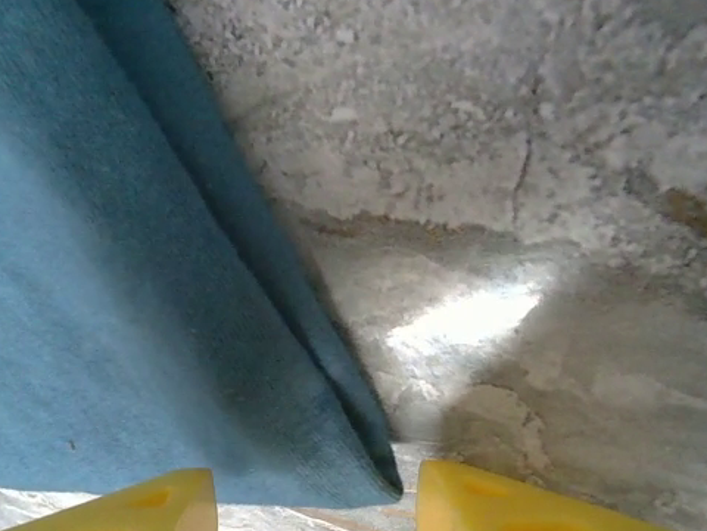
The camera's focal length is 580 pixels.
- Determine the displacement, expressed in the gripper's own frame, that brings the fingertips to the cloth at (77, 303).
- Left by 4.4 cm / up by 2.2 cm / forward by 2.5 cm.
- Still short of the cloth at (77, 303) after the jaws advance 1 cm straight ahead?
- Yep.
